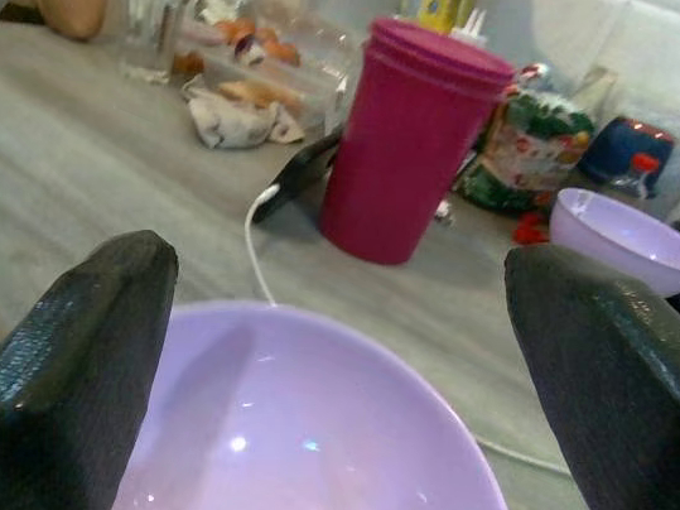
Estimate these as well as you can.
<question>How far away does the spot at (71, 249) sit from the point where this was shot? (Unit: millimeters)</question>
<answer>291 mm</answer>
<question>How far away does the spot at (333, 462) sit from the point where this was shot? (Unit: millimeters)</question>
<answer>216 mm</answer>
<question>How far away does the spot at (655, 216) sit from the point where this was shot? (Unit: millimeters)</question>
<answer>564 mm</answer>
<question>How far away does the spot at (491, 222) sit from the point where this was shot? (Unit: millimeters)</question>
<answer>547 mm</answer>
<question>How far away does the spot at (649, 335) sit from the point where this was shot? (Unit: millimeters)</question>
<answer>66 mm</answer>
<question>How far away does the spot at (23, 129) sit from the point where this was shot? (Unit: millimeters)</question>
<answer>391 mm</answer>
